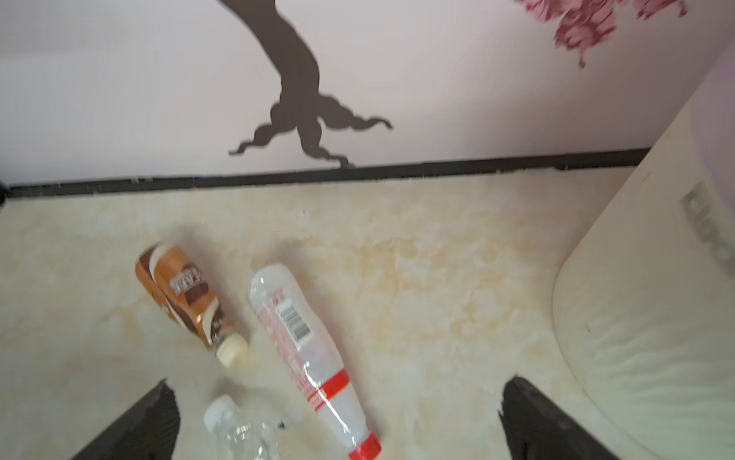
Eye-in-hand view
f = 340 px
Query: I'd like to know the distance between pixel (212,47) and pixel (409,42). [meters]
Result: 0.229 m
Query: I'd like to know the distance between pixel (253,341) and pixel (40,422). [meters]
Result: 0.259 m
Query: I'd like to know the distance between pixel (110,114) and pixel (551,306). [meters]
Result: 0.613 m
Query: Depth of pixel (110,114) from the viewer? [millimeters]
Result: 436 mm
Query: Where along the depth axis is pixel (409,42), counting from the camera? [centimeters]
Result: 37.7 cm
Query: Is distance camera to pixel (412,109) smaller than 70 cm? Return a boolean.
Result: True
